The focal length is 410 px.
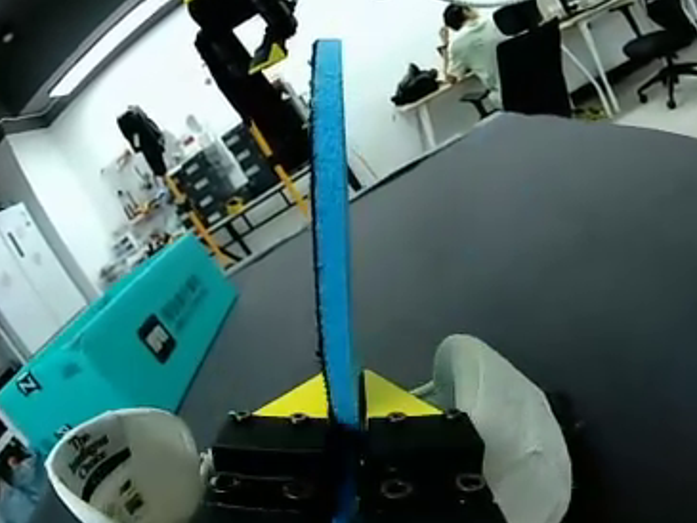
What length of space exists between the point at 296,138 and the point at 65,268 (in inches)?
91.44

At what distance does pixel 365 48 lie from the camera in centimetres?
274.1

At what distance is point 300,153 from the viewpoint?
8.460 ft

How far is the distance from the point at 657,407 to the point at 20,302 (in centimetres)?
334.7

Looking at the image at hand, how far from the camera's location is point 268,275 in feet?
2.526

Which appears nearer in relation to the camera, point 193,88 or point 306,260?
point 306,260

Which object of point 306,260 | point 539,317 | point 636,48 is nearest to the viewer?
point 539,317

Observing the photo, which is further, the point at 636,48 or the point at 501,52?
the point at 636,48

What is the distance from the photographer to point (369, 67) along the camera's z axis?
9.171 feet

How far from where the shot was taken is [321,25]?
2.687 metres

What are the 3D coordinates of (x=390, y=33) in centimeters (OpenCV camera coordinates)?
(32.1, -171.3, 268.7)

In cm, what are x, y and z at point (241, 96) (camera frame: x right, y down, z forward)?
(-63.4, -96.0, 217.1)

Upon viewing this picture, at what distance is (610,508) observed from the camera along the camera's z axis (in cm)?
13.0

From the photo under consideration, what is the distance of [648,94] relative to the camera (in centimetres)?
222.3

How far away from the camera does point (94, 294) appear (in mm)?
2948

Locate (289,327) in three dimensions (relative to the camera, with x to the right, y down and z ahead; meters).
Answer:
(-0.076, 0.086, 0.513)

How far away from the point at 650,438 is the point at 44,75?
4.019 m

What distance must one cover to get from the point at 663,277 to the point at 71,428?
2.146 ft

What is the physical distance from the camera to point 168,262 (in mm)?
611

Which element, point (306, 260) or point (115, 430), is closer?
point (115, 430)

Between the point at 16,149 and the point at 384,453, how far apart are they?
4.022 m

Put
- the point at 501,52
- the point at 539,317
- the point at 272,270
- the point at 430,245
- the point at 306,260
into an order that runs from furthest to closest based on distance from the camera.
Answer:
the point at 501,52 > the point at 272,270 > the point at 306,260 > the point at 430,245 > the point at 539,317

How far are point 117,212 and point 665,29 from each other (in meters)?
4.890
